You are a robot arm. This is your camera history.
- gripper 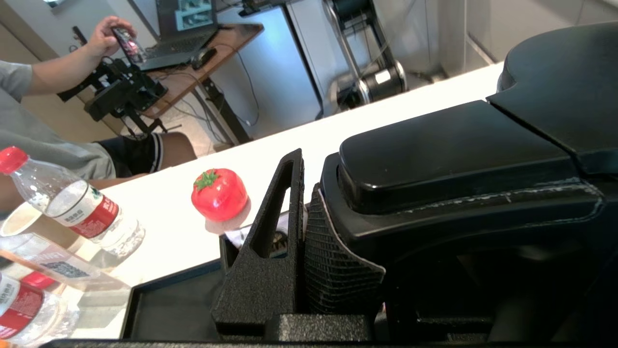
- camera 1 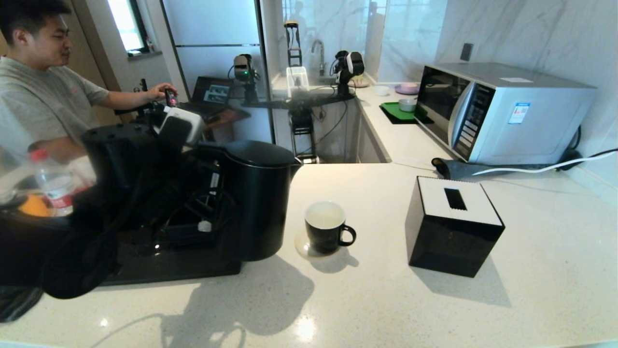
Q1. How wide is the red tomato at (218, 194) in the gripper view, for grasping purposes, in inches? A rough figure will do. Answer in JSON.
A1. {"value_in": 3}

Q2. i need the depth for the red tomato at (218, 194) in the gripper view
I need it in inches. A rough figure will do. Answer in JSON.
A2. {"value_in": 17}

